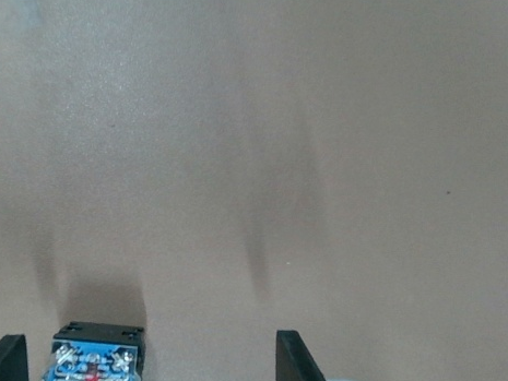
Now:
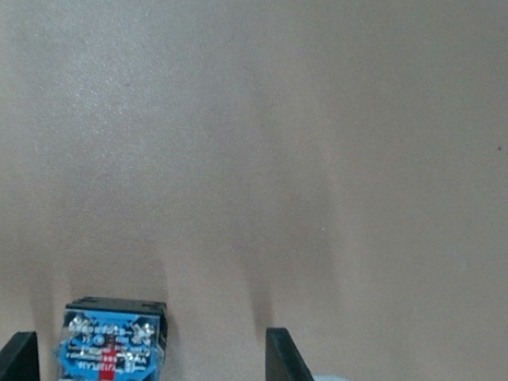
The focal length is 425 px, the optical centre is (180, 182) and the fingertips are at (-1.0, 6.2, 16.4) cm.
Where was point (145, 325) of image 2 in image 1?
[125, 354]
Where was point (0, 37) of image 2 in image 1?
out of view
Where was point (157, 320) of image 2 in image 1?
[135, 349]
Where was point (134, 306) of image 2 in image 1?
[115, 334]
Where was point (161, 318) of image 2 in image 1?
[138, 347]
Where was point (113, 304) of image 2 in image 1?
[96, 332]
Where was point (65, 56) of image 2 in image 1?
[54, 96]
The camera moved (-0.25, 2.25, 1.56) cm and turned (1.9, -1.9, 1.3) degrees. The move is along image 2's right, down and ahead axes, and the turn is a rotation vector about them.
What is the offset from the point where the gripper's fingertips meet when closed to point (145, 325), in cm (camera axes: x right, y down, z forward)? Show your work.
In image 1: (125, 354)
Lens distortion: small
With the camera's turn undone = (125, 354) rotated by (-1.9, 1.9, -1.3) degrees = (143, 371)
Shift in y = 371 - 325 = 46 px
Pixels from centre = 371 - 182 = 189 px
Depth = (focal length * move down - pixels from centre * move ahead) / shift = (425 * 2.25 - 189 * 1.56) / 46 = (956.25 - 294.84) / 46 = 661.41 / 46 = 14.4 cm
Right of the camera = (x - centre x) * depth / focal length = (145 - 180) * 14.4 / 425 = -1.2 cm
Down from the camera = (y - centre y) * depth / focal length = (325 - 182) * 14.4 / 425 = 4.8 cm
From the fingertips = (right, down, depth) - fingertips = (-1.2, 4.8, 14.4) - (-1.0, 6.2, 16.4) = (-0.2, -1.4, -2.0) cm
Is that point where the fingertips would close? maybe
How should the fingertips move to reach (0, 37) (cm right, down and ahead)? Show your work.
In image 1: out of view, so can't triangulate
Estimated depth ~ 18.1 cm
Right of the camera = (x - centre x) * depth / focal length = (0 - 180) * 18.1 / 425 = -7.7 cm
Down from the camera = (y - centre y) * depth / focal length = (37 - 182) * 18.1 / 425 = -6.2 cm
From the fingertips = (right, down, depth) - fingertips = (-7.7, -6.2, 18.1) - (-1.0, 6.2, 16.4) = (-6.7, -12.4, 1.7) cm
Is that point where the fingertips would close? no
